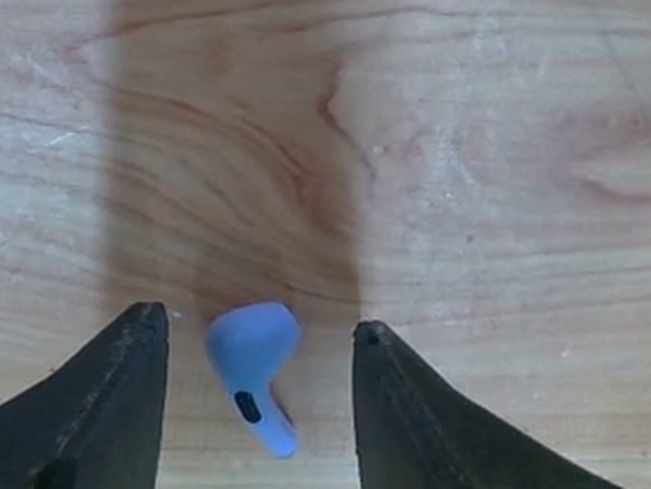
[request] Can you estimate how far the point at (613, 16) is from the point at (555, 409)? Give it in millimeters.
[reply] approximately 73 mm
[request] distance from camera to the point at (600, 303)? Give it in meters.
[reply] approximately 0.163 m
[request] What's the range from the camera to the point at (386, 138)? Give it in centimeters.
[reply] approximately 14.6 cm
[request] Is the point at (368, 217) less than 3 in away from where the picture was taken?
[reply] no
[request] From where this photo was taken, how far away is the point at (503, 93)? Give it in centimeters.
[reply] approximately 14.5 cm
